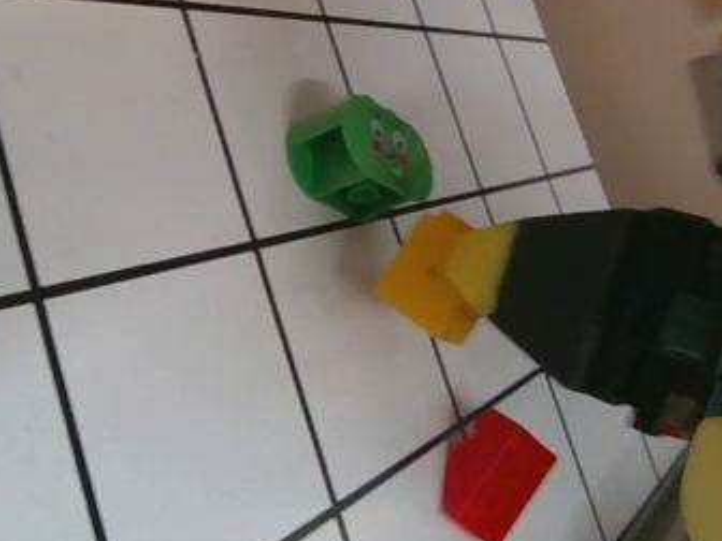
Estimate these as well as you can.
Keeping the gripper fixed, to line up with it the yellow lego @ (456,262) would have to be pushed in this view to the left.
The gripper lines up with the green lego @ (359,159) by moving to the right.
For the red lego @ (499,466) to line up with the gripper, a person would need to move it in this view to the left.
Toward the red lego @ (499,466), the green lego @ (359,159) must move in the image in this vertical direction: down.
Sliding the green lego @ (359,159) over to the yellow lego @ (456,262) would move it in the image in this vertical direction: down.
